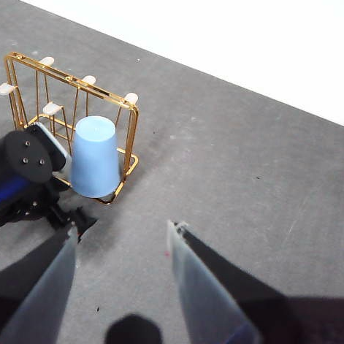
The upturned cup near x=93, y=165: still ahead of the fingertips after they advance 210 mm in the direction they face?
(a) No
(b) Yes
b
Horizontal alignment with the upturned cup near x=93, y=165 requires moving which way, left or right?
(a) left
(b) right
a
